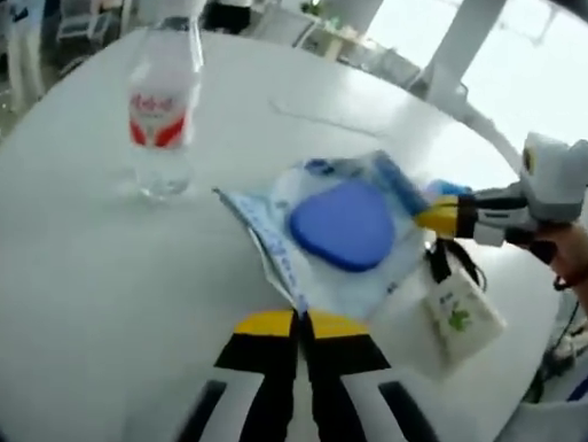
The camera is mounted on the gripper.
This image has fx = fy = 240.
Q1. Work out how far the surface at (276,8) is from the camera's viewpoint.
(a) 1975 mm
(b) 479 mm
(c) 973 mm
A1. (c) 973 mm

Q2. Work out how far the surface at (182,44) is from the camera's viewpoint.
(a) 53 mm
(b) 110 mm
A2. (b) 110 mm

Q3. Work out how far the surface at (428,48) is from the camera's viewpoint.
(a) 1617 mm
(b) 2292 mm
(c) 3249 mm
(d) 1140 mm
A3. (b) 2292 mm

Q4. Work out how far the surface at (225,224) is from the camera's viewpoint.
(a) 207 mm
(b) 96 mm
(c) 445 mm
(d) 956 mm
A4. (a) 207 mm

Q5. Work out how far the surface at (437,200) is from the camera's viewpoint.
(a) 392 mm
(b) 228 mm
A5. (b) 228 mm

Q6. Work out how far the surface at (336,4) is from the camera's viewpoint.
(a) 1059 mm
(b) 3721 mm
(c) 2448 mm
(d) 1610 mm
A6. (b) 3721 mm

